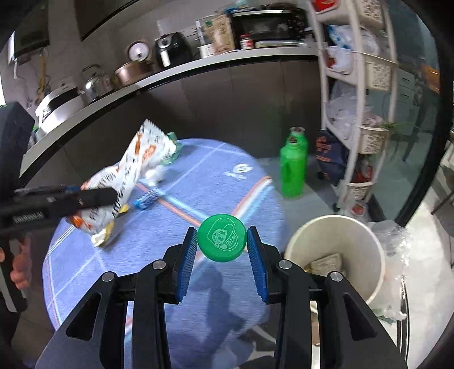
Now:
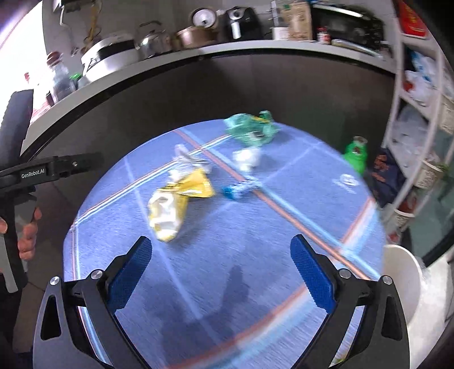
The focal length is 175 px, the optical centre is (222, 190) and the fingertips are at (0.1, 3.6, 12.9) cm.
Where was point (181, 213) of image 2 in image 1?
[108, 226]
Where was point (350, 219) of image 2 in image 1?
[235, 202]
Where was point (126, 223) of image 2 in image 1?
[81, 243]
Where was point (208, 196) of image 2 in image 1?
[126, 211]
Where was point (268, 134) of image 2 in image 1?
[175, 151]
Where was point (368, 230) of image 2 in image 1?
[254, 207]
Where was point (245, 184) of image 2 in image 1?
[146, 194]
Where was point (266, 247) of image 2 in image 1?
[161, 238]
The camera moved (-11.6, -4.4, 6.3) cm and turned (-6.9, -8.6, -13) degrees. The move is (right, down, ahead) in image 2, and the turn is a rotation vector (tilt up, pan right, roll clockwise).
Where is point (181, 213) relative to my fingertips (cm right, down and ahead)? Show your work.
In image 1: (108, 226)
Lens distortion: too large to triangulate
Depth ≈ 23.6 cm
Right of the camera ≈ -5.7 cm
Down from the camera ≈ 3.2 cm
Offset = (right, down, depth) - fingertips = (-5.7, 3.2, 23.6) - (0.1, 3.6, 12.9) = (-5.8, -0.4, 10.7) cm
If I closed now, would that point be between the fingertips? no
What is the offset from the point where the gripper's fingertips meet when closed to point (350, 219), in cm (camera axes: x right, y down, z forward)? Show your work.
In image 1: (235, 202)
Lens distortion: too large to triangulate
Depth ≈ 18.8 cm
Right of the camera ≈ 17.4 cm
Down from the camera ≈ 3.9 cm
Offset = (right, down, depth) - fingertips = (17.4, 3.9, 18.8) - (0.1, 3.6, 12.9) = (17.3, 0.3, 5.9) cm
If I closed now, would that point be between the fingertips? no
